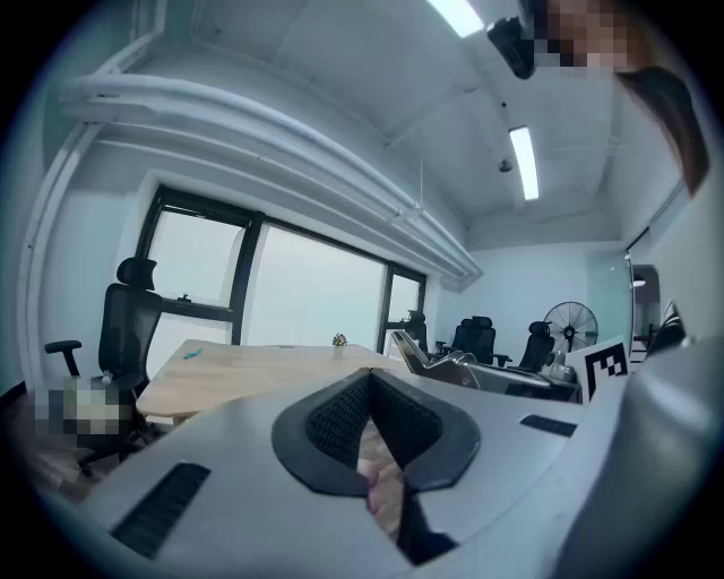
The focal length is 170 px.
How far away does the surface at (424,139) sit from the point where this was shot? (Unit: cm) 171.7 cm
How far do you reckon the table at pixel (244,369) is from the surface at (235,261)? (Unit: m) 0.939 m
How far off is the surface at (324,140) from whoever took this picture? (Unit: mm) 786 mm
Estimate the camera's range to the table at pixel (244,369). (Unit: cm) 68.0 cm
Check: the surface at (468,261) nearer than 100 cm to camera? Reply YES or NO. NO
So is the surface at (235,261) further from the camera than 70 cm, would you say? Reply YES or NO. YES
